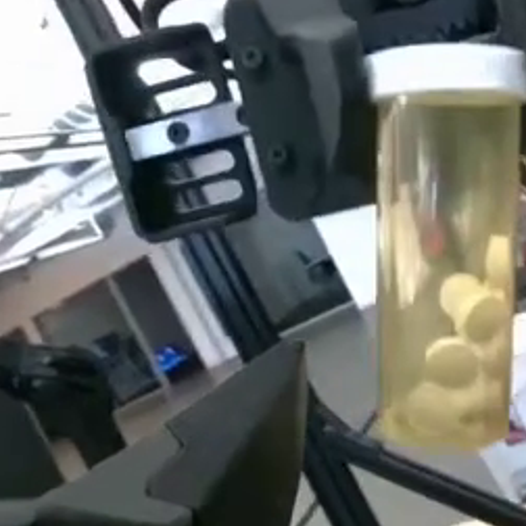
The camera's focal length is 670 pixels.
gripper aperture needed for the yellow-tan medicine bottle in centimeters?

about 2.2cm

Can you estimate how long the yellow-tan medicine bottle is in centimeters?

about 6.2cm

